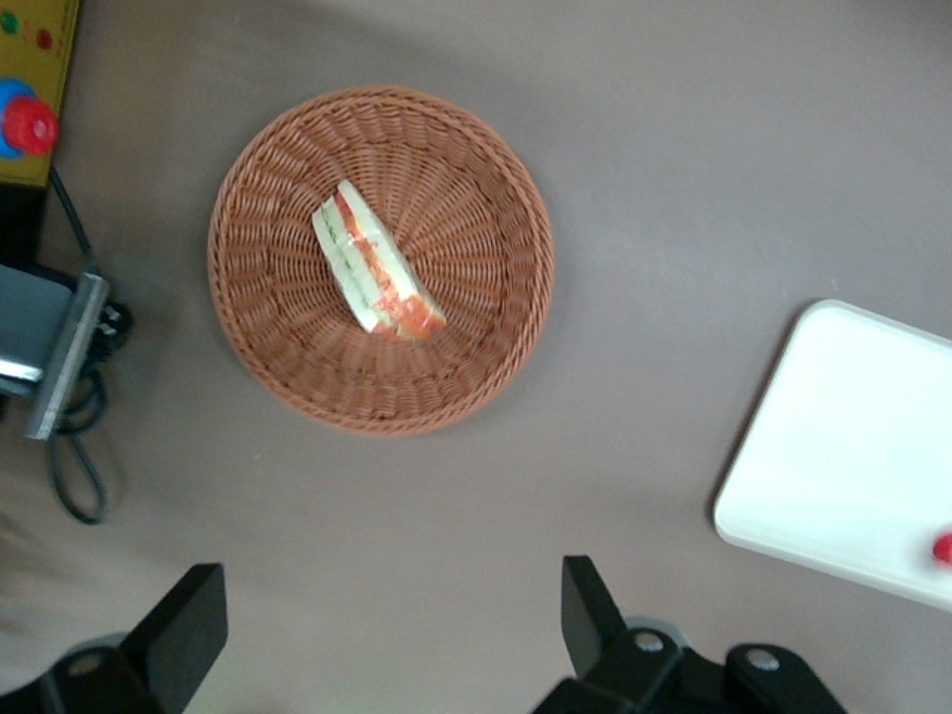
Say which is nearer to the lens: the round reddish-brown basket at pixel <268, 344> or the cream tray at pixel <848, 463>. The round reddish-brown basket.
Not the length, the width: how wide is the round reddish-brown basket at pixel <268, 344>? It's about 29.4cm across.
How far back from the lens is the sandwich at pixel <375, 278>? It's about 43.4cm away.
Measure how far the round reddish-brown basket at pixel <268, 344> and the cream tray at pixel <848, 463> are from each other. Around 60.2cm.
